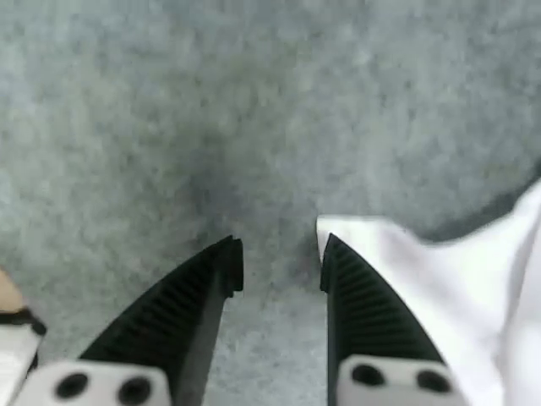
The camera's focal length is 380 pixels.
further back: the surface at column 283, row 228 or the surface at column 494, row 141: the surface at column 283, row 228
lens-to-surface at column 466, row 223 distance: 133 mm
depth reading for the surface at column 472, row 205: 129 mm
